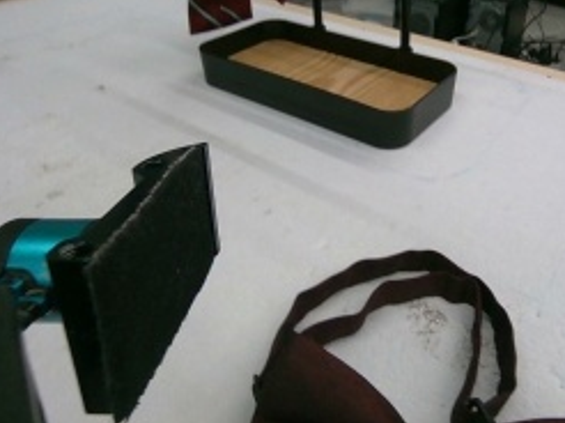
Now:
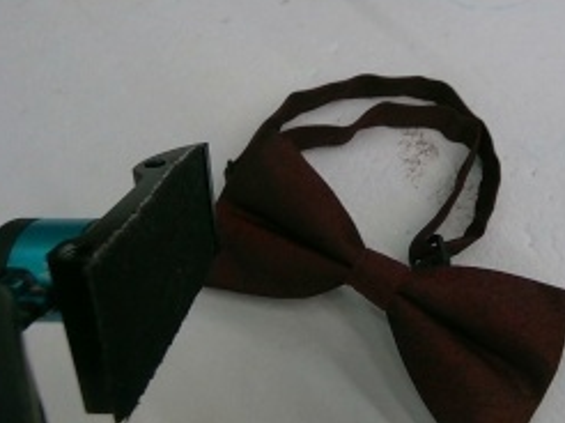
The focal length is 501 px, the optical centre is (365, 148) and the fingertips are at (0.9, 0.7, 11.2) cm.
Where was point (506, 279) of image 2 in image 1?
[554, 422]
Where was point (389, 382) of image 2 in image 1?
out of view
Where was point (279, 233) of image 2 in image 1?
out of view
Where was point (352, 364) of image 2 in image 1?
out of view
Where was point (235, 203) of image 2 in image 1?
[272, 418]
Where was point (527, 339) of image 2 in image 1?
out of view
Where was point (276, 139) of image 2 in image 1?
[298, 340]
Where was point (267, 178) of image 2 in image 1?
[299, 382]
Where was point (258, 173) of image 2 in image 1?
[289, 380]
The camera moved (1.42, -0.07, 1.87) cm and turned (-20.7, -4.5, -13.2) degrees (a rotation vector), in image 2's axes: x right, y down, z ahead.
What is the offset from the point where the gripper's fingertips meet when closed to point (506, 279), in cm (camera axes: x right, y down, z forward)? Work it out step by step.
In image 1: (554, 422)
Lens distortion: small
Without the rotation = (554, 422) rotated by (20.7, 4.5, 13.2) degrees = (531, 258)
Shift in x = 531 - 506 = 25 px
Pixels from centre = 531 - 365 = 166 px
Depth = (focal length × move right - pixels from centre × move ahead) / shift = (501 × 1.42 - 166 × 1.87) / 25 = (711.42 - 310.42) / 25 = 401 / 25 = 16.0 cm
Right of the camera = (x - centre x) × depth / focal length = (506 - 365) × 16.0 / 501 = 4.5 cm
Down from the camera = (y - centre y) × depth / focal length = (279 - 148) × 16.0 / 501 = 4.2 cm
Offset = (right, down, depth) - fingertips = (4.5, 4.2, 16.0) - (0.9, 0.7, 11.2) = (3.6, 3.5, 4.8) cm
Between the fingers? no
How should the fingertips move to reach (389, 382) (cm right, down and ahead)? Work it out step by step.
In image 1: out of view, so can't triangulate
Depth by eye ≈ 16.0 cm
Right of the camera = (x - centre x) × depth / focal length = (389 - 365) × 16.0 / 501 = 0.8 cm
Down from the camera = (y - centre y) × depth / focal length = (382 - 148) × 16.0 / 501 = 7.5 cm
Offset = (right, down, depth) - fingertips = (0.8, 7.5, 16.0) - (0.9, 0.7, 11.2) = (-0.1, 6.8, 4.8) cm
Between the fingers? no
